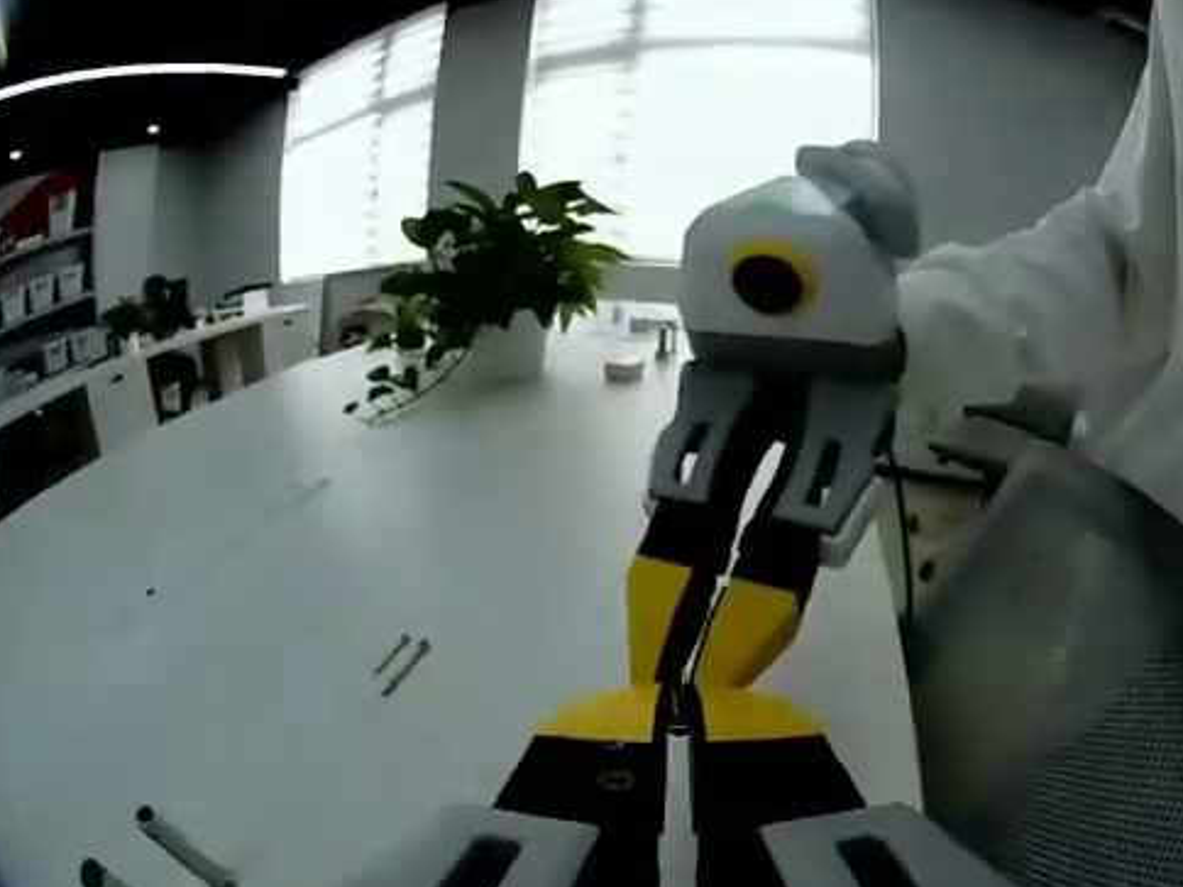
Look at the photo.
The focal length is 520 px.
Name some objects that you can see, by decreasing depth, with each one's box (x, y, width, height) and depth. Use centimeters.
white window blind: [279, 5, 166, 276]; 250.2 cm
green potted plant: [374, 171, 252, 210]; 74.8 cm

